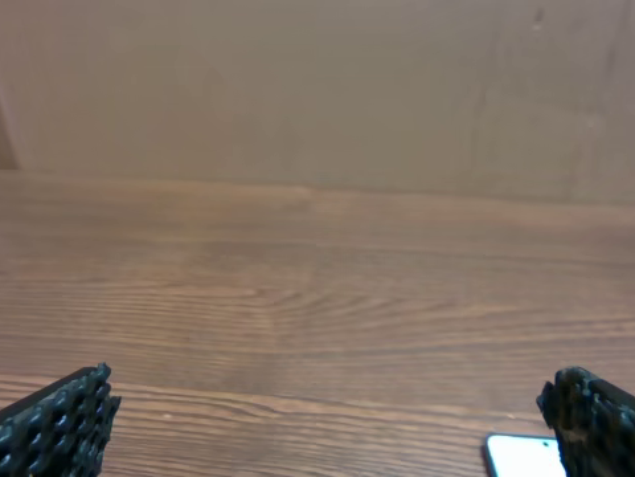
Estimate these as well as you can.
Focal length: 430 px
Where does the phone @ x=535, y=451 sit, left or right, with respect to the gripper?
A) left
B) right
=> B
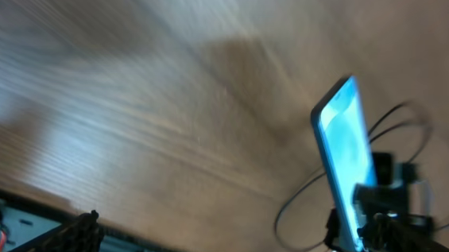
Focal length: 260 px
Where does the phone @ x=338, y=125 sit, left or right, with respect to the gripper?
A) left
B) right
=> B
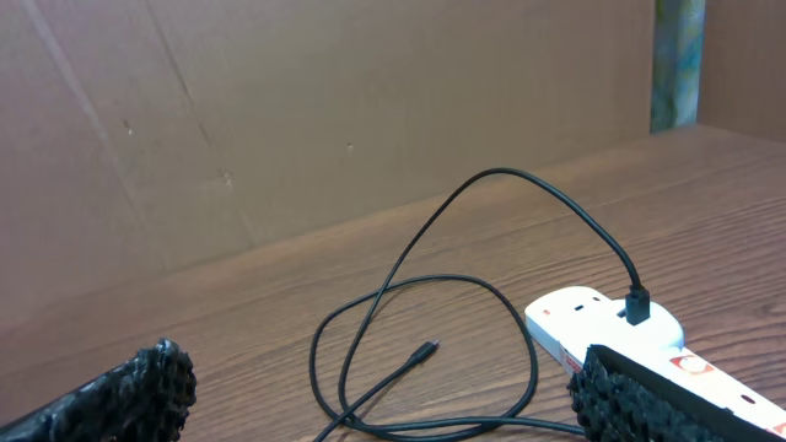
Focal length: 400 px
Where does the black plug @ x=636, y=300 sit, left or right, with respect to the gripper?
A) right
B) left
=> A
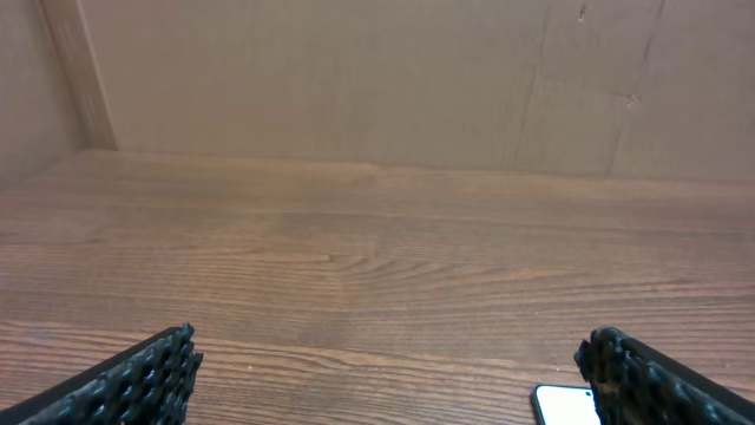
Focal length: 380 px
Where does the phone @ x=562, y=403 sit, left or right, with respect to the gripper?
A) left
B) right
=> B
